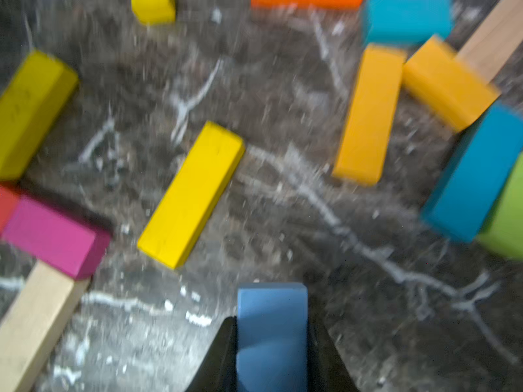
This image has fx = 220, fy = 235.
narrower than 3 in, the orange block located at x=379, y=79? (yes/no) Yes
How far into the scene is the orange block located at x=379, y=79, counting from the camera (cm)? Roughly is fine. 16
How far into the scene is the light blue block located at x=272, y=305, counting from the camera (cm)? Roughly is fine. 9
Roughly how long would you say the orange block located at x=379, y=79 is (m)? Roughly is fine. 0.10
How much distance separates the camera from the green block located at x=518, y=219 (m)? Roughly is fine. 0.14
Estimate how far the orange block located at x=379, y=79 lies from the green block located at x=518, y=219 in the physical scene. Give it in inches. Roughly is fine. 5
